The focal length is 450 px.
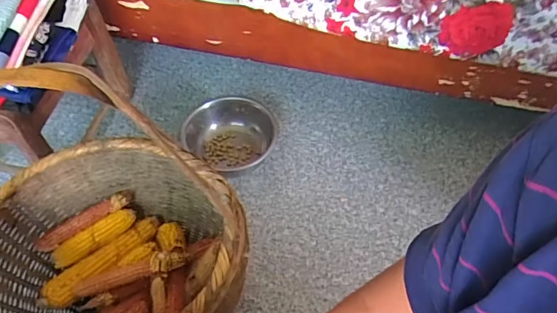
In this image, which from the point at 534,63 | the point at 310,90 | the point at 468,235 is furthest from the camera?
the point at 310,90

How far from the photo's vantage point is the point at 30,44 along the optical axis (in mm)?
766

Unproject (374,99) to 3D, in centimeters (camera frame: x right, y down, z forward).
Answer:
(26.2, -15.6, 122.4)

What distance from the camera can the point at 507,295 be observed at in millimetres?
263

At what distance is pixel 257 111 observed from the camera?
117.7 centimetres

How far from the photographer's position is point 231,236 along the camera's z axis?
65.1 centimetres

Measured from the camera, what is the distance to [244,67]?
131.1 cm

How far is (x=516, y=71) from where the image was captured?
0.937 m

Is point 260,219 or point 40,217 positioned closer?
point 40,217

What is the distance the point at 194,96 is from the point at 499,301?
108.3cm

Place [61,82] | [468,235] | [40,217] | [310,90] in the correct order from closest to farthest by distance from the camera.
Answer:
[468,235] < [61,82] < [40,217] < [310,90]

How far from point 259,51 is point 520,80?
1.852 feet

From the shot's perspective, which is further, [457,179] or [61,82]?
[457,179]

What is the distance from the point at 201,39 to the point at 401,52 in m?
0.471

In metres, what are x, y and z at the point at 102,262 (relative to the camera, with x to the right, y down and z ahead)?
(-0.328, 0.198, 0.840)

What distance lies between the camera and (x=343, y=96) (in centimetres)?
123.9

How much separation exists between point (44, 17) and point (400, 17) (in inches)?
26.57

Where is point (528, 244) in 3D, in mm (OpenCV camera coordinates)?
(143, 50, 257)

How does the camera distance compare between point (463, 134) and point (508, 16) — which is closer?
point (508, 16)

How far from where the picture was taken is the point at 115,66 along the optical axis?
1.123m

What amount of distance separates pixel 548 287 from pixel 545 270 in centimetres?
1.2

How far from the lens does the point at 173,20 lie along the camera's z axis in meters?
1.065

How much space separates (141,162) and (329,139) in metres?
0.499
